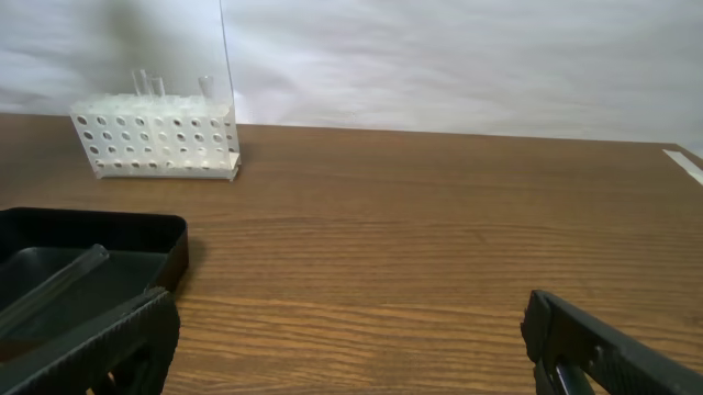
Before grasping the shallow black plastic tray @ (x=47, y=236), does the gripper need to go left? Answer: Yes
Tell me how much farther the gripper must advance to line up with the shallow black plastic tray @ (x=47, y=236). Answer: 20.9 cm
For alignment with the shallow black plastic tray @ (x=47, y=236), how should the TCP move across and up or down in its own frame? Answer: Left: 29.7 cm, then down: 12.1 cm
